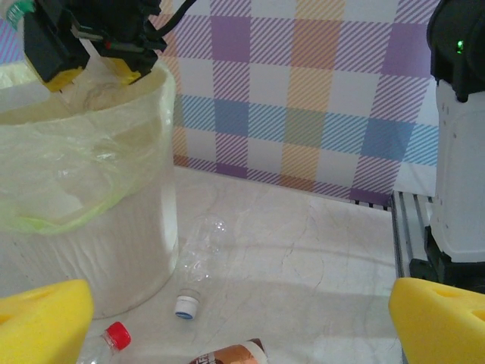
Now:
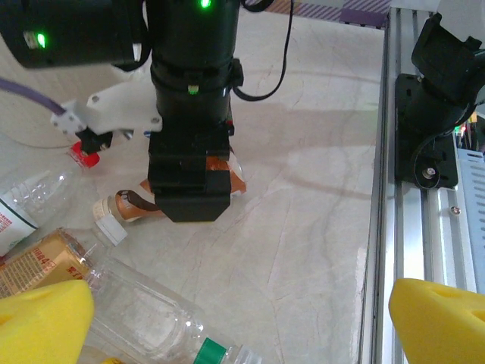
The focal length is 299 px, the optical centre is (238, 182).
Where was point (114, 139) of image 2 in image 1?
moved
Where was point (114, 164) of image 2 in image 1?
[142, 344]
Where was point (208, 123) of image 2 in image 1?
moved
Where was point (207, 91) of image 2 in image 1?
moved
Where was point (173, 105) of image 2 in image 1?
moved
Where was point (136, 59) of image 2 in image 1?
moved
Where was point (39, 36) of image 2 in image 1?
moved
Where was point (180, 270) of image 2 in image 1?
out of view
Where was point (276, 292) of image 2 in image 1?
out of view
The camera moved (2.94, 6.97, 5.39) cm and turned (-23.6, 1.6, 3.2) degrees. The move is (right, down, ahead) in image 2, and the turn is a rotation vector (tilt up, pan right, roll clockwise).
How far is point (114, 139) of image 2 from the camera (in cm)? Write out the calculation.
Match in image 1: it moved, so can't triangulate
Depth ≈ 23.8 cm
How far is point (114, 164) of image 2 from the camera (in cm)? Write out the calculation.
Match in image 1: (142, 344)
Lens distortion: small
With the camera's turn undone = (142, 344) rotated by (23.6, -1.6, -3.2) degrees = (150, 213)
Parallax in y = 213 − 164 = 49 px
Pixels from centre = 213 − 182 = 31 px
Depth = (focal length × move down − pixels from centre × move ahead) ÷ parallax = (299 × 6.97 − 31 × 5.39) ÷ 49 = (2084.03 − 167.09) ÷ 49 = 1916.94 ÷ 49 = 39.1 cm
